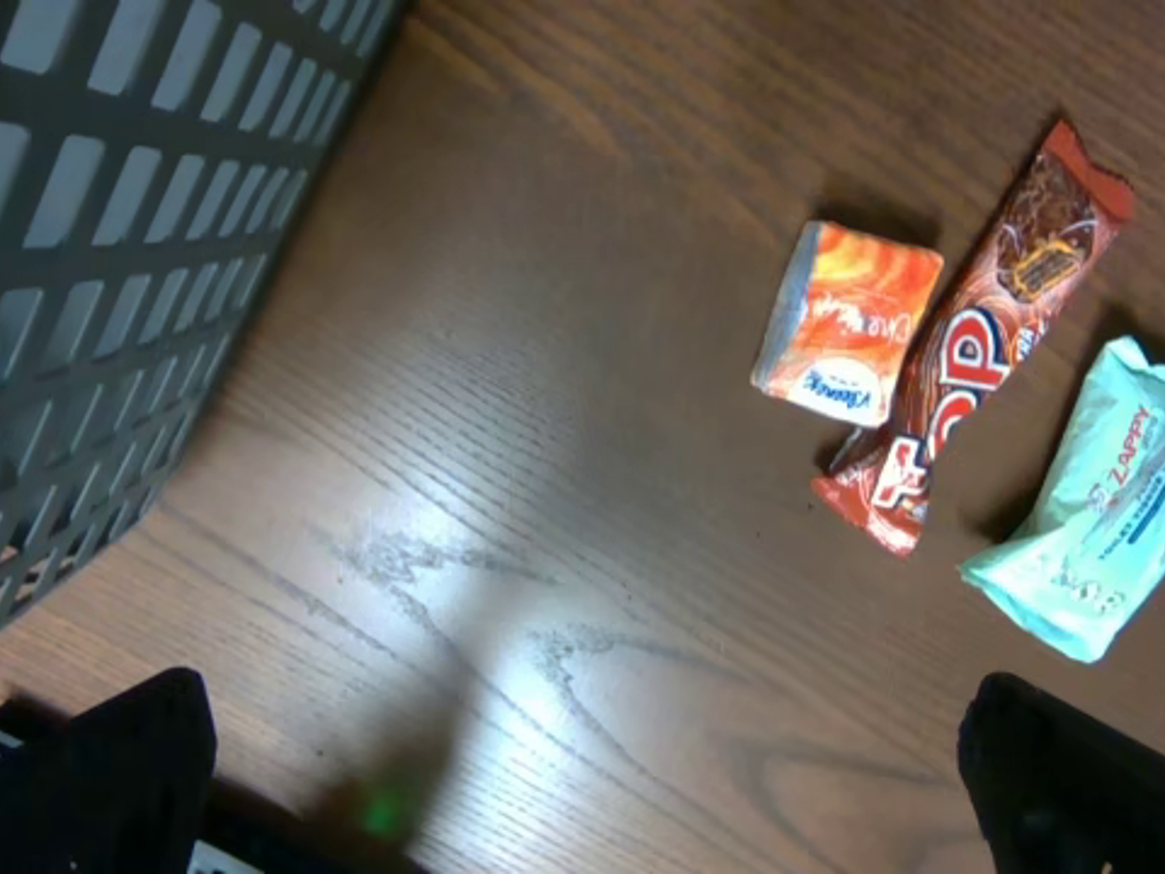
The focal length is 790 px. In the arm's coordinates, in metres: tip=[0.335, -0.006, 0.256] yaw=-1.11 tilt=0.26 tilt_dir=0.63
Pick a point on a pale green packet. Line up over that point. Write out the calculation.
Pale green packet: at (1161, 433)
Where the gripper would land: (605, 392)
Offset right in the picture: about 0.220 m
Offset up in the picture: about -0.007 m
Picture right, in the arm's axes = (cos(yaw), sin(yaw)) = (cos(-1.11), sin(-1.11)) = (0.445, -0.896)
Picture up, in the arm's axes = (-sin(yaw), cos(yaw)) = (0.896, 0.445)
Move = offset right * picture right + offset up * picture up = 0.220 * (0.445, -0.896) + (-0.007) * (0.896, 0.445) = (0.092, -0.200) m
Goal = tip + move = (0.335, -0.006) + (0.092, -0.200) = (0.427, -0.206) m
Length of the move = sqrt(0.092^2 + (-0.200)^2) = 0.220 m
Lined up already (within 0.02 m)? 0.220 >= 0.02, so no
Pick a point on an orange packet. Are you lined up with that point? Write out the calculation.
Orange packet: at (857, 282)
Where the gripper would land: (605, 392)
Offset right in the picture: about 0.099 m
Offset up in the picture: about 0.050 m
Picture right, in the arm's axes = (cos(yaw), sin(yaw)) = (cos(-1.11), sin(-1.11)) = (0.445, -0.896)
Picture up, in the arm's axes = (-sin(yaw), cos(yaw)) = (0.896, 0.445)
Move = offset right * picture right + offset up * picture up = 0.099 * (0.445, -0.896) + 0.050 * (0.896, 0.445) = (0.089, -0.066) m
Goal = tip + move = (0.335, -0.006) + (0.089, -0.066) = (0.424, -0.072) m
Length of the move = sqrt(0.089^2 + (-0.066)^2) = 0.111 m
Lined up (within 0.02 m)? 0.111 >= 0.02, so no
